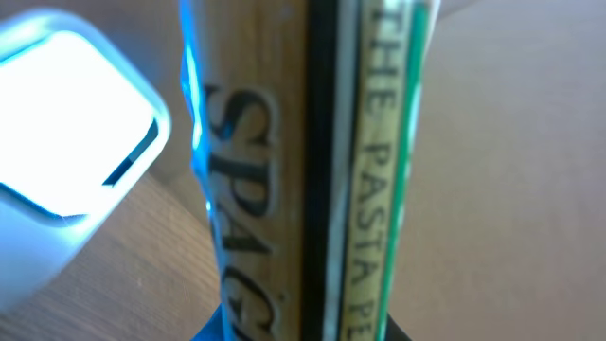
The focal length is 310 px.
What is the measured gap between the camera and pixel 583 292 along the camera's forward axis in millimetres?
361

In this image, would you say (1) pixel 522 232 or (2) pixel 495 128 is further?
(1) pixel 522 232

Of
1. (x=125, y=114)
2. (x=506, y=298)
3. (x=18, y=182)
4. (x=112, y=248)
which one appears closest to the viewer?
(x=18, y=182)

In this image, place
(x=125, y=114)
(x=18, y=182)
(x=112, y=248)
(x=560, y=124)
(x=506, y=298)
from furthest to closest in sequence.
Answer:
(x=506, y=298) > (x=560, y=124) > (x=112, y=248) > (x=125, y=114) > (x=18, y=182)

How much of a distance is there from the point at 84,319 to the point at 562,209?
415mm

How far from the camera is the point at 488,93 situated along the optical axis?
25.1cm

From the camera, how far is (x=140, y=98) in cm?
18.5

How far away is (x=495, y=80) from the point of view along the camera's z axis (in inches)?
9.65

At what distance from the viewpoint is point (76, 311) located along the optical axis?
0.184 metres

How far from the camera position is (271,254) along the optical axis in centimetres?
6.2

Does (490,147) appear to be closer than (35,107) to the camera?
No

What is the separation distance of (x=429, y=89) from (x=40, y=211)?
0.868 ft

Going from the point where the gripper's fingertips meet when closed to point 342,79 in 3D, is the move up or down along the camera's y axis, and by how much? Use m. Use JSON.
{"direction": "up", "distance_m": 0.051}

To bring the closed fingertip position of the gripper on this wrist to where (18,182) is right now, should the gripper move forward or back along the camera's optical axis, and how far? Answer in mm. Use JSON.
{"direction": "forward", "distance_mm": 37}

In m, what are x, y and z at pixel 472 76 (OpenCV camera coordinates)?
(0.137, -0.074, 0.244)

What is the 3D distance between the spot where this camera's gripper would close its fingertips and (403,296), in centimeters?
35.2

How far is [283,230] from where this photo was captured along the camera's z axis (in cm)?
6.1

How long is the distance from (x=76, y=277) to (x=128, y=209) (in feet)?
0.210

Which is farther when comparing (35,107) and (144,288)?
(144,288)

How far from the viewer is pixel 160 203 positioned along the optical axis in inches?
10.88

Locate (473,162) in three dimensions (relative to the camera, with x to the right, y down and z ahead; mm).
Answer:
(162, -6, 285)

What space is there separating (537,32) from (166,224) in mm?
334

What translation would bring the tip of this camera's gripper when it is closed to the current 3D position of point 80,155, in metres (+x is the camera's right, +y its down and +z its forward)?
(-0.110, -0.042, 0.058)

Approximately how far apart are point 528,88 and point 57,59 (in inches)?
12.69

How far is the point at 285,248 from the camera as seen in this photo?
61 millimetres

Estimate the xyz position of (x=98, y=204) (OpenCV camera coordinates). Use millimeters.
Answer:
(-103, 18, 155)

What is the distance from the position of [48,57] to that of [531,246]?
0.443m
